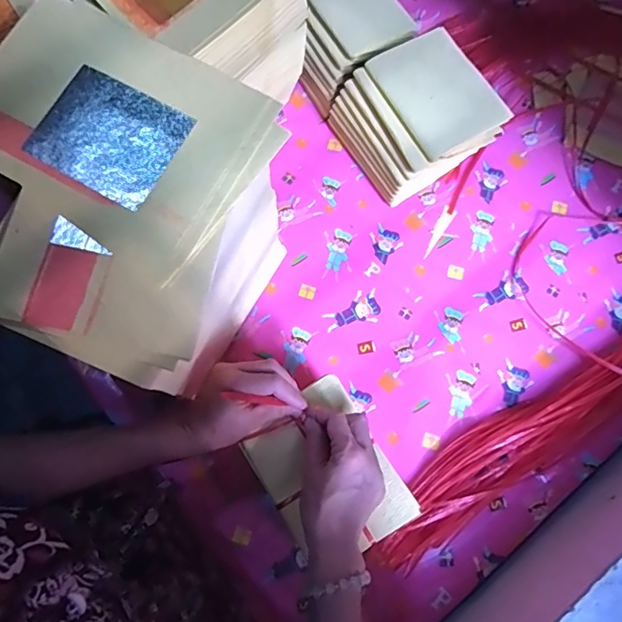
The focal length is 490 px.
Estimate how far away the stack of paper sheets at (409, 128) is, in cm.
66.3
